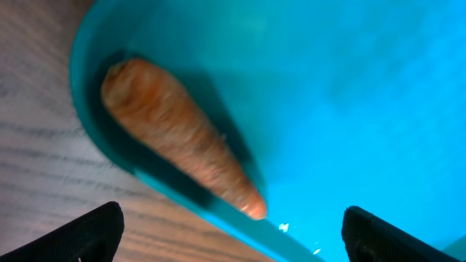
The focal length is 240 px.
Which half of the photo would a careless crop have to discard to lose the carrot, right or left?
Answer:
left
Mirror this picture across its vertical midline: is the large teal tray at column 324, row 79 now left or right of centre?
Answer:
left
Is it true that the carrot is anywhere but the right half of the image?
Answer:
yes
